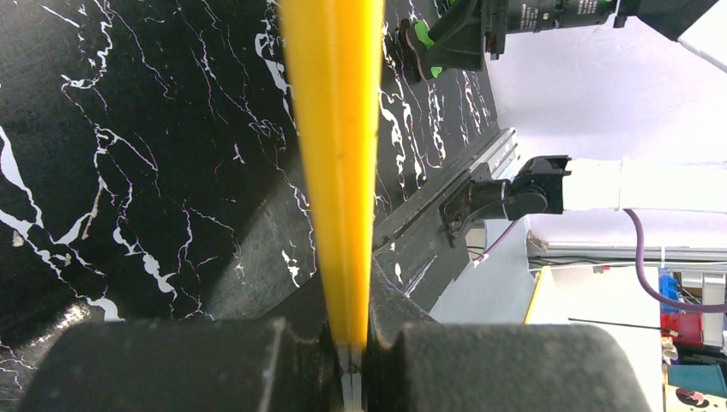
the spot at (505, 233) camera range:
720 mm
Distance (the spot at (405, 264), the spot at (282, 104)):
246 mm
the spot at (405, 264) z distance from camera:
460 mm
the spot at (645, 244) distance from lens:
740 mm
the spot at (619, 312) vs the spot at (137, 87) nearer camera:
the spot at (137, 87)
